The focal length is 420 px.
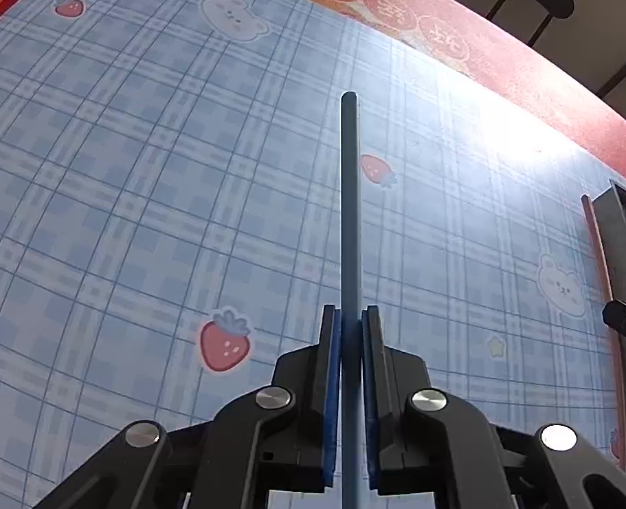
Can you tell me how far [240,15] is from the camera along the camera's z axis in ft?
1.012

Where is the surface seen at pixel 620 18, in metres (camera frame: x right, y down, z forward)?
(1.045, -0.781, 0.995)

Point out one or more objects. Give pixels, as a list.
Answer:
- blue chopstick (350, 205)

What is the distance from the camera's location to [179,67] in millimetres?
260

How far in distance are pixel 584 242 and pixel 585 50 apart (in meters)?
1.263

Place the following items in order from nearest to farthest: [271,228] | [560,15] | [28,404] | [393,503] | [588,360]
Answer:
[28,404] → [393,503] → [271,228] → [588,360] → [560,15]

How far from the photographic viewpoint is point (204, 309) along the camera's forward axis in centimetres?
20.1

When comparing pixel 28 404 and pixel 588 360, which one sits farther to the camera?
pixel 588 360

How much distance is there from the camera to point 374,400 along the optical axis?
0.087 metres

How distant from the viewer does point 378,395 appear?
8.7 centimetres

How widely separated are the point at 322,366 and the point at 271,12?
32.9cm

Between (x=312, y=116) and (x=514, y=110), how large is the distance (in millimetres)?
265

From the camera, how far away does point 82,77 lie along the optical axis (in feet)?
0.742

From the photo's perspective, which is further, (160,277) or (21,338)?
(160,277)

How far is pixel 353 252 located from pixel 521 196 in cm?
28.3

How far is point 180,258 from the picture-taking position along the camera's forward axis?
20.8 cm

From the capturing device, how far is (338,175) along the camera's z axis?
0.890ft

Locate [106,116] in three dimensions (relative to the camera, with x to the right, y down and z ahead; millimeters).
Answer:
(-125, -78, 223)
